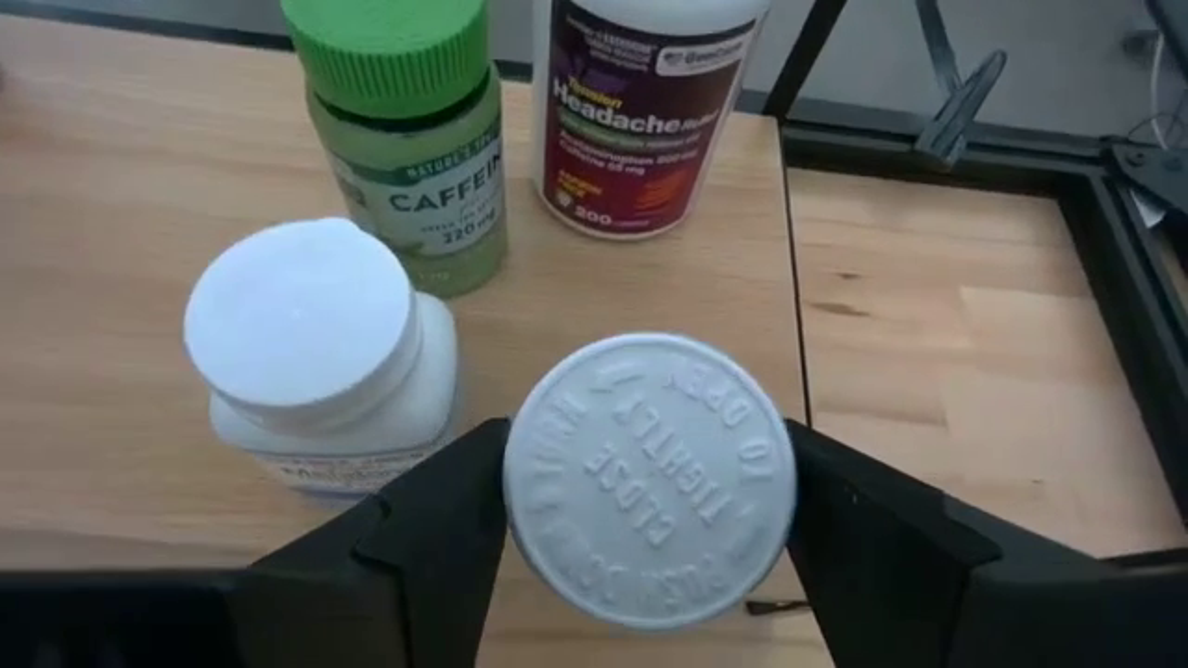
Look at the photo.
Operator: Which side of the green-capped bottle at column 401, row 128 do I nudge, left or right, so it ends up farther from the middle of the image? Return JSON.
Robot: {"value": "right"}
Operator: If this photo were turned upside down, would the white bottle at column 648, row 492 show up to the right or left of the green-capped bottle at column 401, row 128? Return JSON.
Robot: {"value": "left"}
Operator: Starting a slow upward pan at the bottom of the picture, which would a viewer see before the other: the green-capped bottle at column 401, row 128 or the white bottle at column 648, row 492? Return JSON.
Robot: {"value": "the white bottle"}
Operator: In a depth map where nearer surfaces are rendered brighter, which of the green-capped bottle at column 401, row 128 or the white bottle at column 648, row 492 would appear darker? Return JSON.
Robot: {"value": "the green-capped bottle"}
